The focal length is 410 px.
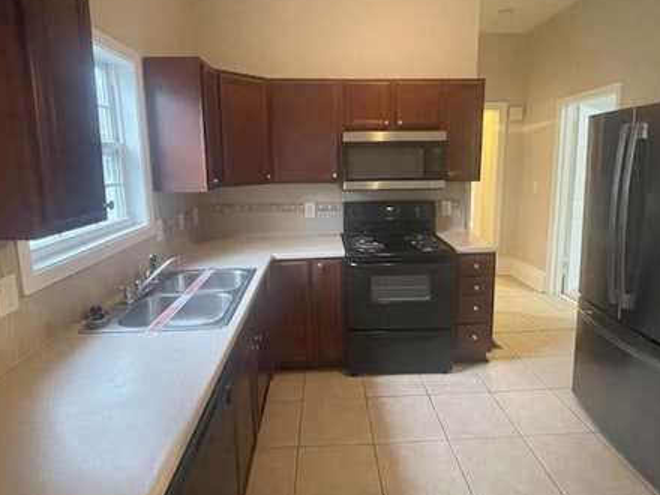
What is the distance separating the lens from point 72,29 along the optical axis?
1139 mm

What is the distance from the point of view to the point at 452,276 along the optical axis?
9.31 feet

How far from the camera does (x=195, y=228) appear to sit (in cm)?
326

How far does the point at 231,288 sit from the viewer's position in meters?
2.18

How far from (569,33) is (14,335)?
4.74 metres

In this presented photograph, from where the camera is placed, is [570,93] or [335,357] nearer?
[335,357]

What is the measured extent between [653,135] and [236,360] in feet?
6.80

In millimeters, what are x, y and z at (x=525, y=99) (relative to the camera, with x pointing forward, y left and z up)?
(4612, -2274, 1723)

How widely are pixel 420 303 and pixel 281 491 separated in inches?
55.7

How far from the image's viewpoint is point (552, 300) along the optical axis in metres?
4.30

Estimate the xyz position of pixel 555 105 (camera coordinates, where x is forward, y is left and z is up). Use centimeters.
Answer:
(407, -232, 146)

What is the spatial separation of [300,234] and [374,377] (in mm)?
1257

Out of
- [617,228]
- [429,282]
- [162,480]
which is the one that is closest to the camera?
[162,480]

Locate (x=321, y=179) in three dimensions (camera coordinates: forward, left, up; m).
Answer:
(3.14, 0.06, 0.53)

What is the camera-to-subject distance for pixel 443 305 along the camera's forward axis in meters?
2.88

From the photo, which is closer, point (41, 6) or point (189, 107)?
point (41, 6)

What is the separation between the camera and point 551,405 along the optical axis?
2.62 metres

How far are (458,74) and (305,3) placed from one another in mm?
1346

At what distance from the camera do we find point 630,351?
2.00 metres

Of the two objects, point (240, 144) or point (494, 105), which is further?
point (494, 105)

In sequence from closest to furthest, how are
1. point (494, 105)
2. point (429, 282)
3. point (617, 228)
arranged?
point (617, 228) < point (429, 282) < point (494, 105)

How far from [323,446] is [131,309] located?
4.07 ft

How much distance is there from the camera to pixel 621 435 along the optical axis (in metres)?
2.16
